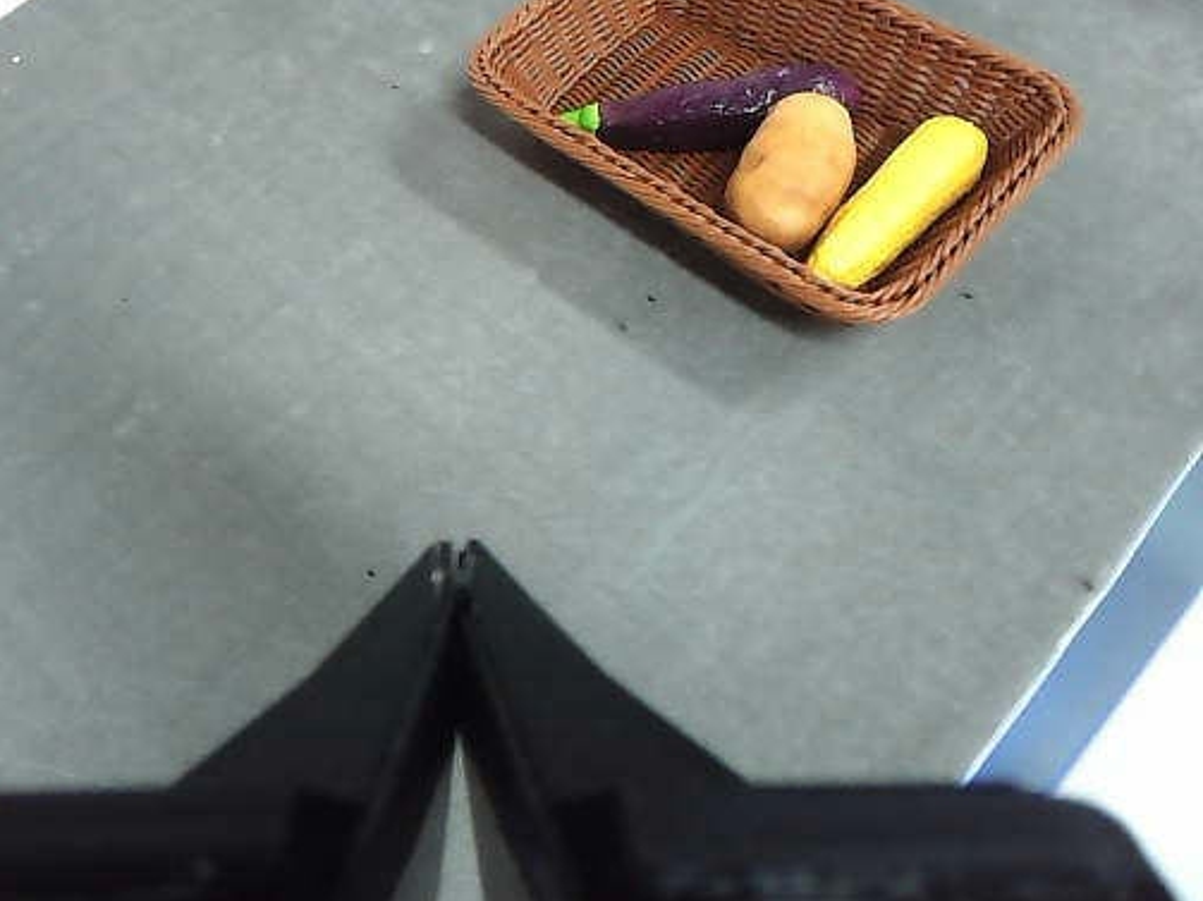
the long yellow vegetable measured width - 3.8 cm.
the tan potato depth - 54.7 cm.
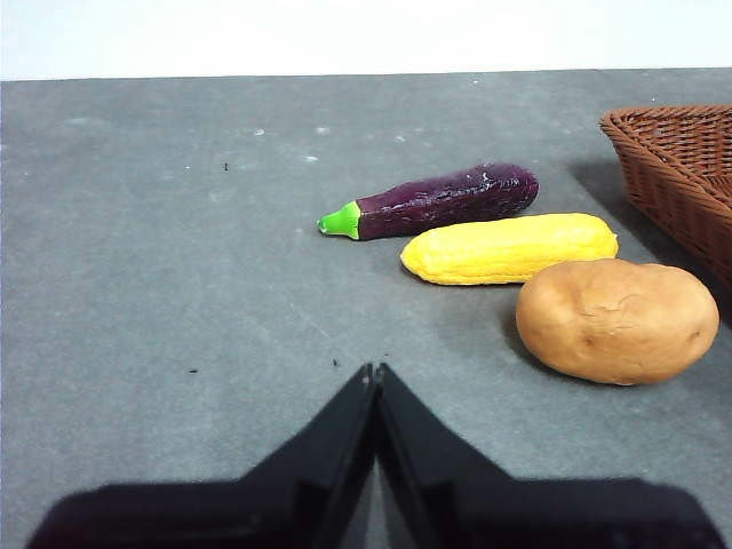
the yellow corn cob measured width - 4.2 cm.
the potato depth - 23.9 cm.
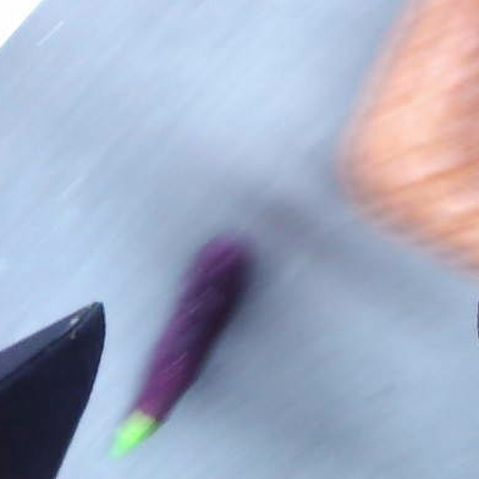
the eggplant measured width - 3.8 cm.
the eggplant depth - 38.9 cm.
